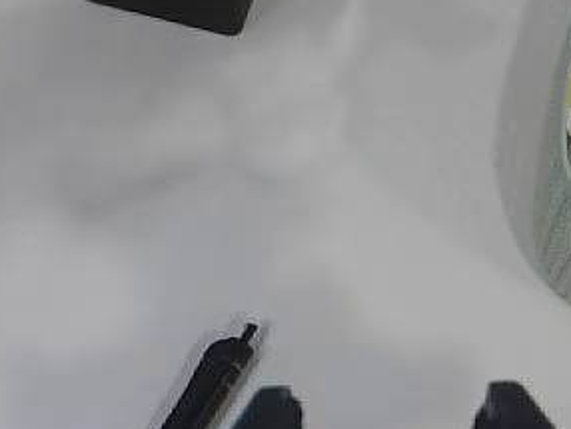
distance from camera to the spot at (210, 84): 17.3 inches
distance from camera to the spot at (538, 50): 17.8 inches
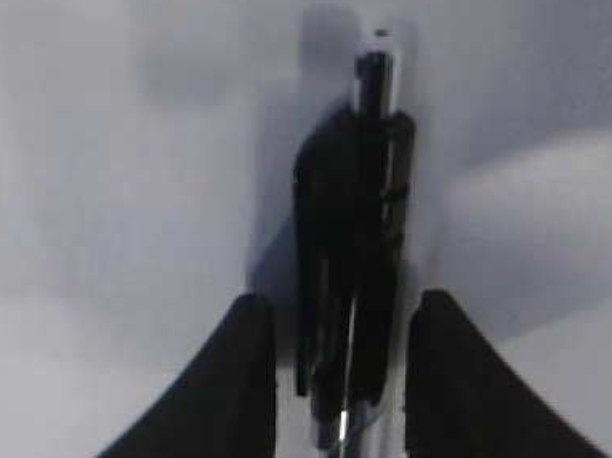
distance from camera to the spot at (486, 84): 4.0 inches
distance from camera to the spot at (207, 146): 4.3 inches
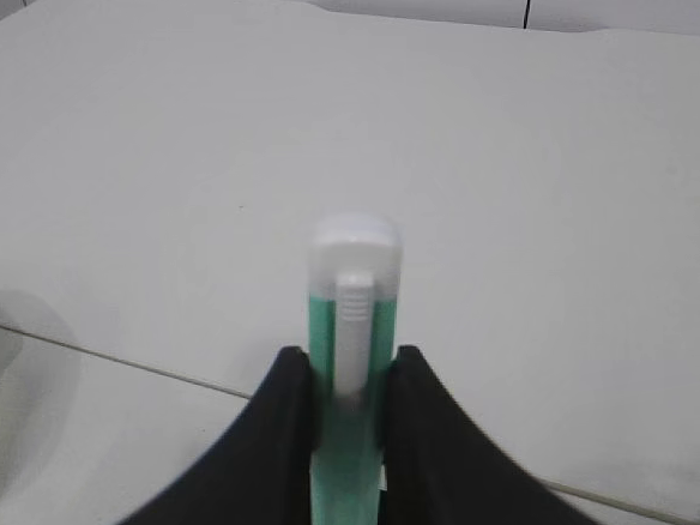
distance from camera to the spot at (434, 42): 27.6 inches
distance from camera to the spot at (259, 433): 3.4 inches
